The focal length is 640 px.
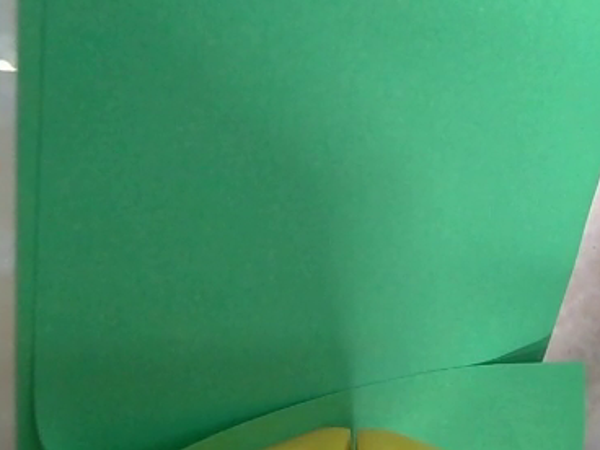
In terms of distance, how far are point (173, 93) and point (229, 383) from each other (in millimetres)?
34

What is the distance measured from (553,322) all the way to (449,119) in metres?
0.06

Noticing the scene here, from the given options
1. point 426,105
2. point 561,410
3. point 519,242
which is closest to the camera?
point 426,105

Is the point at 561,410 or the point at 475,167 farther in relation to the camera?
the point at 561,410

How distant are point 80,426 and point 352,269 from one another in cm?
3.6

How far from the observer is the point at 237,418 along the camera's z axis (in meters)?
0.08

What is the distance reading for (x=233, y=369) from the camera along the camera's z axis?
0.07 meters

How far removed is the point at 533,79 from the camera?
3.67 inches

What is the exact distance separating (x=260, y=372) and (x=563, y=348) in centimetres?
8.3

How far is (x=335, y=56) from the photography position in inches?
2.74

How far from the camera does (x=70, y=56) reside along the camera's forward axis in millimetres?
53

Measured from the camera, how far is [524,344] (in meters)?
0.12

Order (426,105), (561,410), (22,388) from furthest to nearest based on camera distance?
(561,410) → (426,105) → (22,388)

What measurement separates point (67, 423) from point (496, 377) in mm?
78

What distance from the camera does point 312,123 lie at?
71 millimetres

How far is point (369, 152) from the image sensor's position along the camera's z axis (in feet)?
0.25

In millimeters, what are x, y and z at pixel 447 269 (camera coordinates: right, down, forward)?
(22, 7, 95)

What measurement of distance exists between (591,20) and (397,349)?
6.0cm

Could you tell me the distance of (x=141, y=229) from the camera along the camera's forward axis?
0.06m

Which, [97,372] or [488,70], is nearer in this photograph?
[97,372]

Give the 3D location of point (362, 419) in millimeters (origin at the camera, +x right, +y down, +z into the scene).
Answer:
(9, 28, 93)

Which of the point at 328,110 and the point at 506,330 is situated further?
the point at 506,330

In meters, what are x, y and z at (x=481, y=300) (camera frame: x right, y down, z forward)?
(0.030, 0.013, 0.104)
